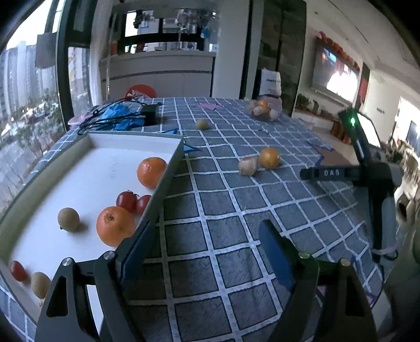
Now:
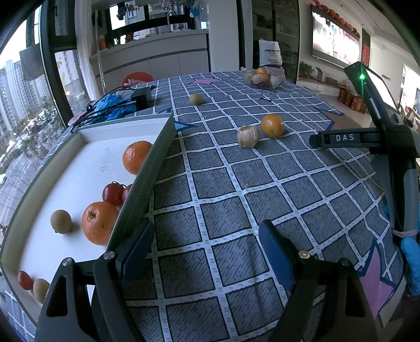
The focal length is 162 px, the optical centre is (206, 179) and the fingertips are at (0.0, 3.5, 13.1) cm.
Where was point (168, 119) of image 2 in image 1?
[180, 141]
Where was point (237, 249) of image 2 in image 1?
[237, 258]
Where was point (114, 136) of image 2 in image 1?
[123, 147]
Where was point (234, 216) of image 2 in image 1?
[235, 232]
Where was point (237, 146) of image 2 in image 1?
[238, 173]
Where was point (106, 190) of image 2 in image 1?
[120, 197]
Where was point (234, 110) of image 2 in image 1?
[235, 140]
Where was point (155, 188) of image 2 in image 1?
[164, 201]
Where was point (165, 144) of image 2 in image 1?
[175, 164]
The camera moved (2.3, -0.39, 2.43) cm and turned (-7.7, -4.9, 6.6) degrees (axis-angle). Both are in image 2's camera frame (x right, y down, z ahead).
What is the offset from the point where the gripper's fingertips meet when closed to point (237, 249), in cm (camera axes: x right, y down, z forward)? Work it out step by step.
In image 1: (237, 258)
Lens distortion: too large to triangulate
Depth ≈ 11.3 cm
Right of the camera ≈ 2.4 cm
Down from the camera ≈ 5.3 cm
From the fingertips = (right, down, depth) - fingertips = (2.4, 5.3, 11.3) - (0.0, 3.5, 13.1) = (2.4, 1.8, -1.8) cm
Would the fingertips close on that exact spot? maybe
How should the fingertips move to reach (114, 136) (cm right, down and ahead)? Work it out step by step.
In image 1: (123, 147)
Lens distortion: too large to triangulate
Depth ≈ 23.5 cm
Right of the camera ≈ -15.5 cm
Down from the camera ≈ -7.3 cm
From the fingertips = (right, down, depth) - fingertips = (-15.5, -7.3, 23.5) - (0.0, 3.5, 13.1) = (-15.5, -10.8, 10.4) cm
Would the fingertips close on that exact spot? no
